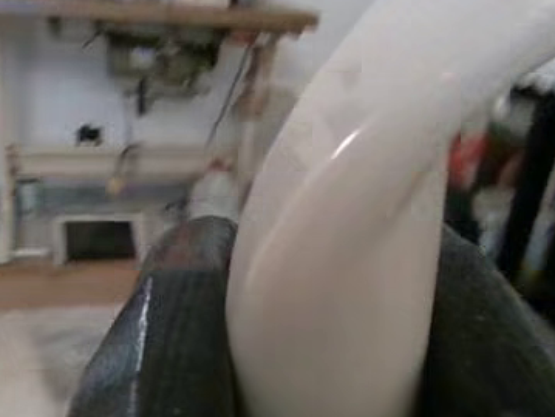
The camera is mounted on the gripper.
point x=472, y=105 distance from lens: 0.062 m
camera-to-point x=354, y=413 distance: 0.062 m
d(point x=354, y=413, point x=401, y=386): 0.005 m
measured depth of point x=401, y=386: 0.063 m
point x=360, y=303 depth from viewpoint: 0.058 m
